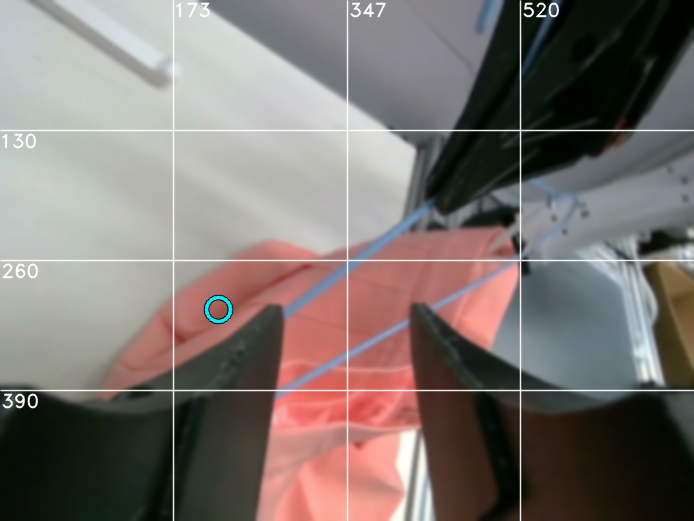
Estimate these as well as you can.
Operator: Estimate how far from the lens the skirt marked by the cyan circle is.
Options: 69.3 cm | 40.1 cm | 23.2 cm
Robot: 40.1 cm
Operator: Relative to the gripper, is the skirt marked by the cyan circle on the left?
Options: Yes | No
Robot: Yes
